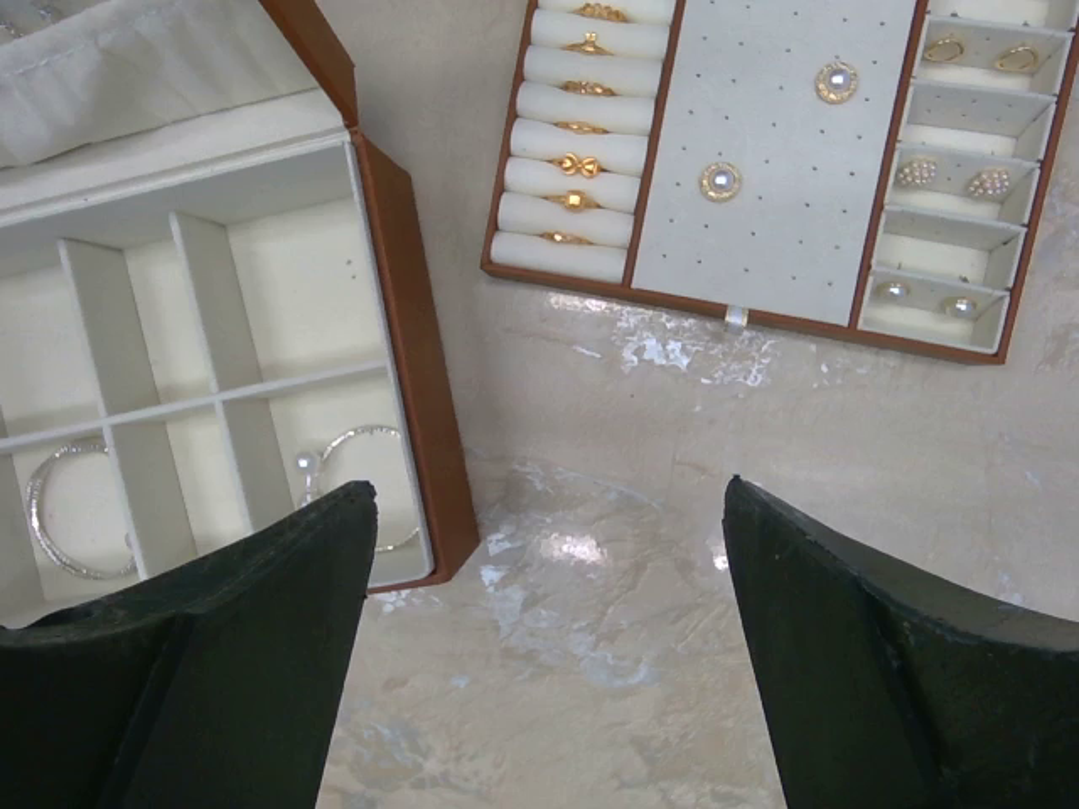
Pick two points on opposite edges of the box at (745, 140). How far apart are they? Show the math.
Actual span ≈ 21.2 cm
Endpoints: (510, 105), (1045, 185)
Span in pixels = √((1045 - 510)² + (185 - 105)²) = 541 px
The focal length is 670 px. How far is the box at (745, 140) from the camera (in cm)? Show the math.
Distance from the camera = focal length × actual span / span in pixels = 670 × 21.2 / 541 = 26.3 cm
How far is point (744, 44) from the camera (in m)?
0.259
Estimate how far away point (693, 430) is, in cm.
29.3
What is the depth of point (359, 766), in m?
0.320
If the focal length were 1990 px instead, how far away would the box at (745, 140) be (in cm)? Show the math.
Distance from the camera = focal length × actual span / span in pixels = 1990 × 21.2 / 541 = 78.0 cm
